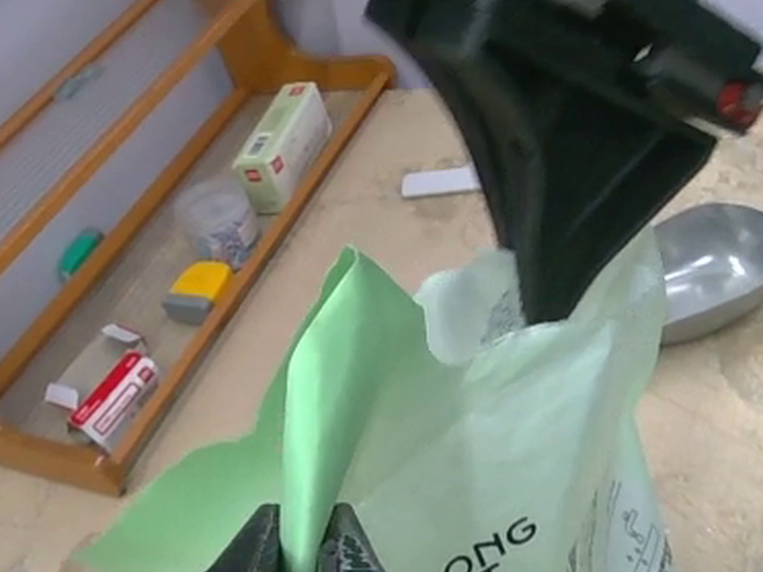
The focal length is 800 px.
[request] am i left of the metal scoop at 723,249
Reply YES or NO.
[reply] YES
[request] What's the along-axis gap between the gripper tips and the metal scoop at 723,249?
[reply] 31.7cm
